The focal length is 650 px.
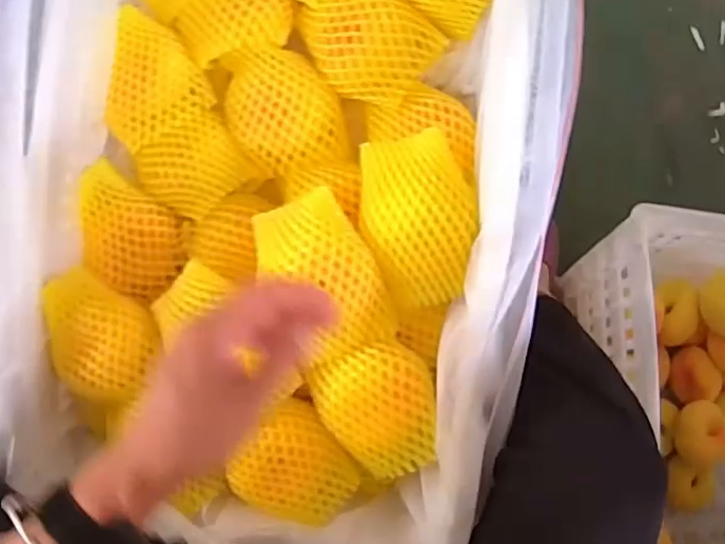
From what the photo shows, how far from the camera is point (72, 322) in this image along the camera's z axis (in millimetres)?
448

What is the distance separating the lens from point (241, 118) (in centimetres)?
47.1

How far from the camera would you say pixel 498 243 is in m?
0.41

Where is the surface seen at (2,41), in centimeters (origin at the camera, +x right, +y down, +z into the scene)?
(-23.5, -17.1, 37.5)

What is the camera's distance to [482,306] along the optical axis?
41.6 cm

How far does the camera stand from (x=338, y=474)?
1.468 ft

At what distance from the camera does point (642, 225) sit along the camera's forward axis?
540 mm

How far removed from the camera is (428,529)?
1.372 feet

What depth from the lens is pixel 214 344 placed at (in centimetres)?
28.1

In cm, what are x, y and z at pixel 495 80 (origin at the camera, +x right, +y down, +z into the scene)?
(8.8, -12.8, 40.6)

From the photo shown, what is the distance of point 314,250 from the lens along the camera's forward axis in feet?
1.40
